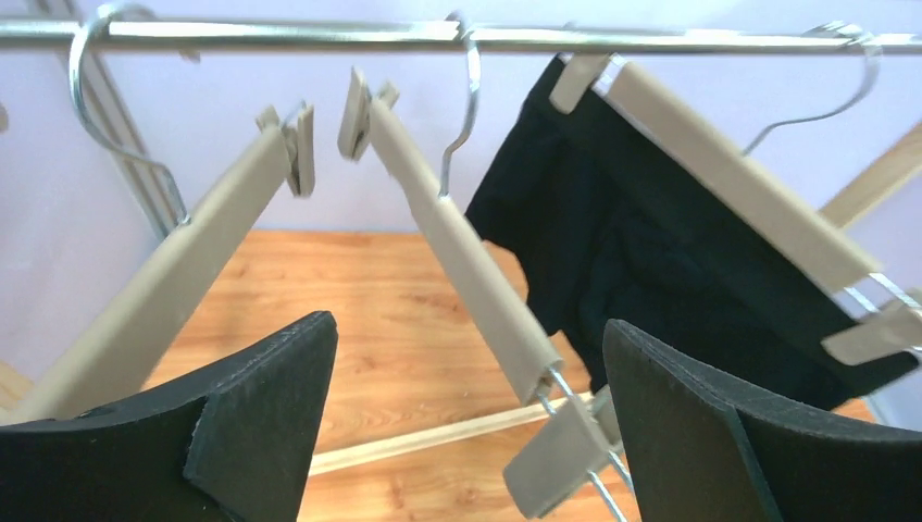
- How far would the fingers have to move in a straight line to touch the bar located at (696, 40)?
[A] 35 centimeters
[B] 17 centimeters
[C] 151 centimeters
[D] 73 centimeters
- [B]
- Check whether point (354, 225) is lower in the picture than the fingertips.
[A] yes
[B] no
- [B]
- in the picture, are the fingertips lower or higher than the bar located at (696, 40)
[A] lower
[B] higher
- [A]
